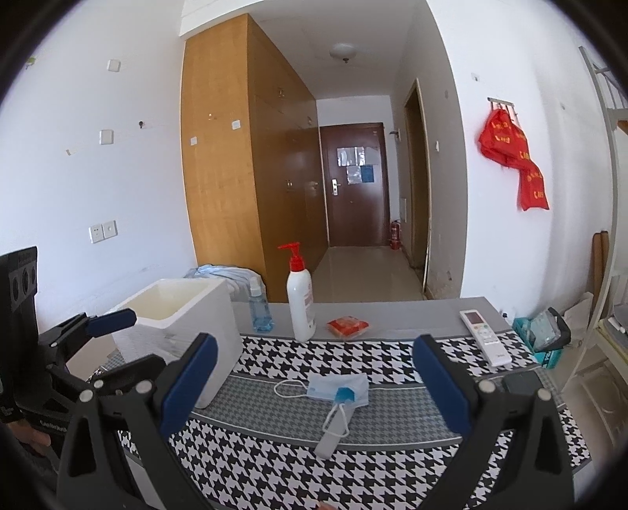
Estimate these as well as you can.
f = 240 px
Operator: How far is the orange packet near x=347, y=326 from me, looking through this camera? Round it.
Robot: 48 centimetres.
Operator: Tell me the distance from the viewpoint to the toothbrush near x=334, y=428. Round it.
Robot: 27 centimetres.
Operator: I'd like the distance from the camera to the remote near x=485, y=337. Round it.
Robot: 37 centimetres.
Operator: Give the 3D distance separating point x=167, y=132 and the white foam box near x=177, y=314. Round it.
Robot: 163 centimetres.
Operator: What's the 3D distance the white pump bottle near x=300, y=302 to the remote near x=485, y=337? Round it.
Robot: 37 centimetres.
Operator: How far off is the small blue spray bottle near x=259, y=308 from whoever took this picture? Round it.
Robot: 51 centimetres.
